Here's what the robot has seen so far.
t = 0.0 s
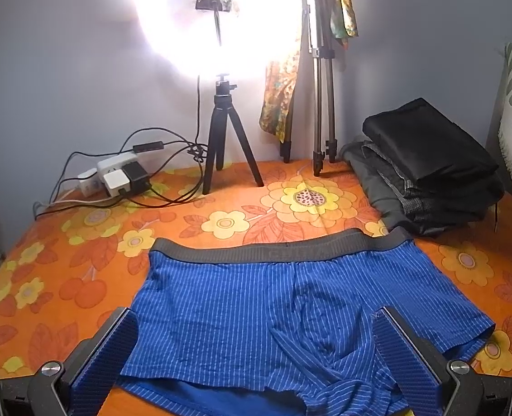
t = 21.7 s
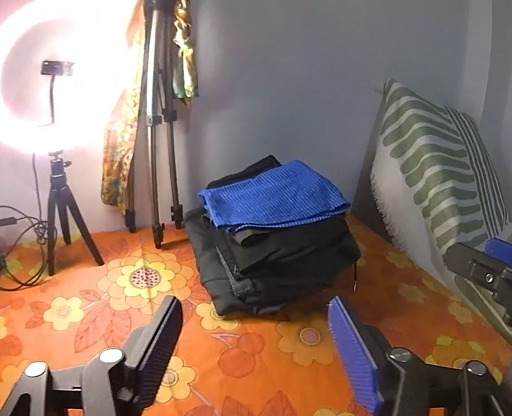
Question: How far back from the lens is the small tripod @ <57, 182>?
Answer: 388 mm

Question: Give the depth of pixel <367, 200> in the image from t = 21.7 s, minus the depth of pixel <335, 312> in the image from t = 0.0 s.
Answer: 509 mm

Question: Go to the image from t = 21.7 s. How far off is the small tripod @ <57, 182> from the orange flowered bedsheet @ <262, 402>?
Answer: 460 mm

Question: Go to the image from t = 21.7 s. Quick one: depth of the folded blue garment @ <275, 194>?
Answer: 471 mm

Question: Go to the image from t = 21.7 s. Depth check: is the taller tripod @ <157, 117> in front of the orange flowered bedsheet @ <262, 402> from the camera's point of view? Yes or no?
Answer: no

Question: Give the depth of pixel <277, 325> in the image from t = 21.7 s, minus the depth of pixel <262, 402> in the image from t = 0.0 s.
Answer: 192 mm

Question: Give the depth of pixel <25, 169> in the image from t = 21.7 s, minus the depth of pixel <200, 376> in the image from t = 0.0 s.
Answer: 201 mm

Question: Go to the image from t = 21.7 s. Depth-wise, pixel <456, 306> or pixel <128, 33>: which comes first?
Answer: pixel <128, 33>

